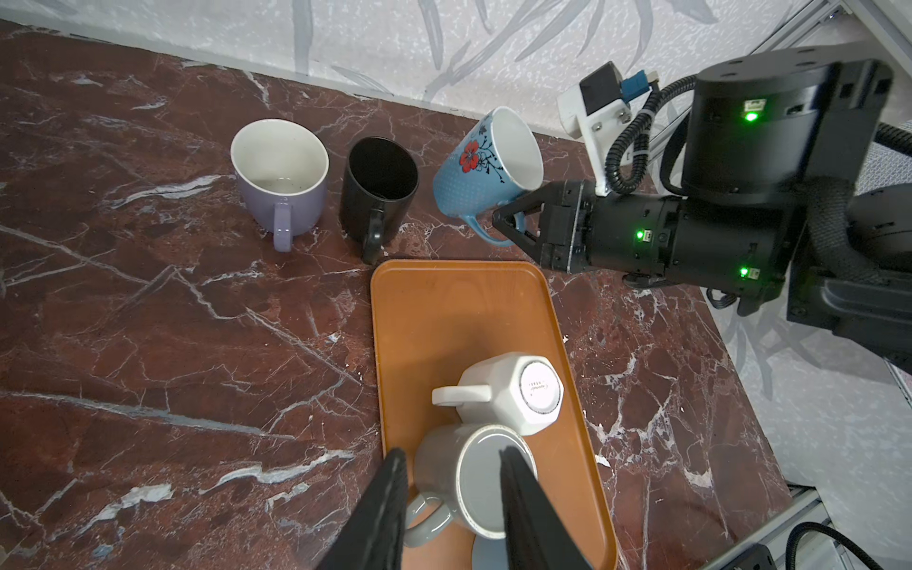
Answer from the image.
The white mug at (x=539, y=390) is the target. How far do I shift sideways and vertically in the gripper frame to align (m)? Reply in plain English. The sideways and vertical offset from the gripper's axis to the white mug at (x=539, y=390) is 0.09 meters to the right and 0.14 meters down.
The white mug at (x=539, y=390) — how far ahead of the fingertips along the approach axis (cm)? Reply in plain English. The approach-axis offset between the TCP and the white mug at (x=539, y=390) is 17 centimeters.
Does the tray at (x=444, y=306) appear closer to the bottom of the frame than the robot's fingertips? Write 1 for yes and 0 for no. 0.
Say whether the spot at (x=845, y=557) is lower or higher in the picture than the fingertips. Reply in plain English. In the picture, the spot at (x=845, y=557) appears lower than the fingertips.
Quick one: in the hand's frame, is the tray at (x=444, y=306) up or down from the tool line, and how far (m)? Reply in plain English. For the arm to point straight at the tray at (x=444, y=306), its up/down shift in the end effector's frame is 0.13 meters down.
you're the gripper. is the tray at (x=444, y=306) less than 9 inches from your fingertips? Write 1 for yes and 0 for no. 0
